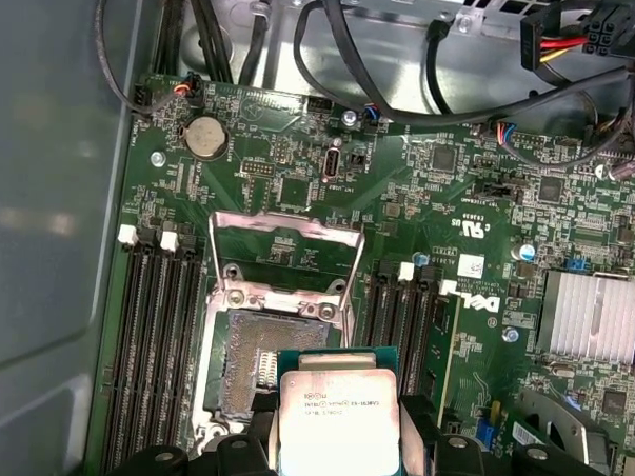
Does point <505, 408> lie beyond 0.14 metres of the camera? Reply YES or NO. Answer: YES
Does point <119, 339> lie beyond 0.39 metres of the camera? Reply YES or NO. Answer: NO
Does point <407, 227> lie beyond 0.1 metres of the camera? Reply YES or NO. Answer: YES
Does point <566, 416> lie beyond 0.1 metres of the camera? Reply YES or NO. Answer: YES
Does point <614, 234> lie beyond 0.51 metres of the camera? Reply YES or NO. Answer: NO
